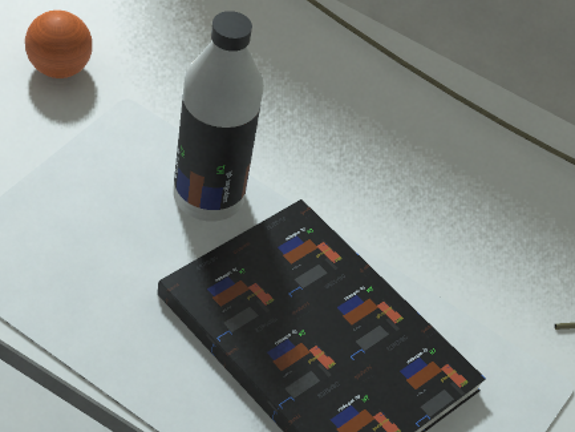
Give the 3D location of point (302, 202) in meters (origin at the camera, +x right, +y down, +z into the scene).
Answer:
(0.013, -0.011, 1.083)

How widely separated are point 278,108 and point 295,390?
32.3 cm

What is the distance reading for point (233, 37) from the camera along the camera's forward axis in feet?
3.093

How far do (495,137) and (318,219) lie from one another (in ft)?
0.744

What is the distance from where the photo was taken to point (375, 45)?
1.252m

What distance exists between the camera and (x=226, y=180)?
104.2cm

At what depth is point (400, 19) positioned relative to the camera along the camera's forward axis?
1.448 m

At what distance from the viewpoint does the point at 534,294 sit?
1.082 m

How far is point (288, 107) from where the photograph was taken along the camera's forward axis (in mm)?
1185

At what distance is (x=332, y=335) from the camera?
0.998 metres

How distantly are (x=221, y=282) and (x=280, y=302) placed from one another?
0.168ft

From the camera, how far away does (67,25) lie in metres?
1.127

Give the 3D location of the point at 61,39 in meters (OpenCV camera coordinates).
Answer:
(-0.200, -0.156, 1.122)

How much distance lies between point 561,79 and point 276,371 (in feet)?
1.890
